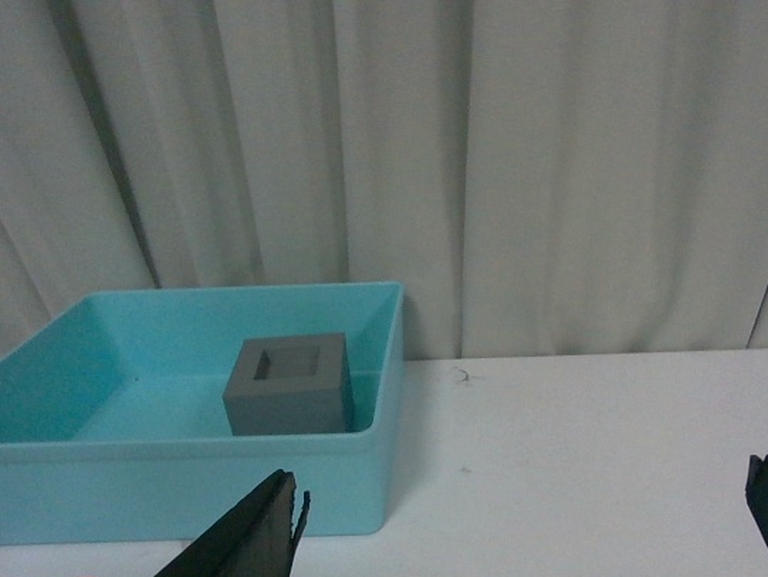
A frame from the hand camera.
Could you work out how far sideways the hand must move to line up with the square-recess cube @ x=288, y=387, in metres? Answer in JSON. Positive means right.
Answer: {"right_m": -0.138}
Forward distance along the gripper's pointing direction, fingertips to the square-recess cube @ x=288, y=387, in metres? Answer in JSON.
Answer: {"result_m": 0.287}
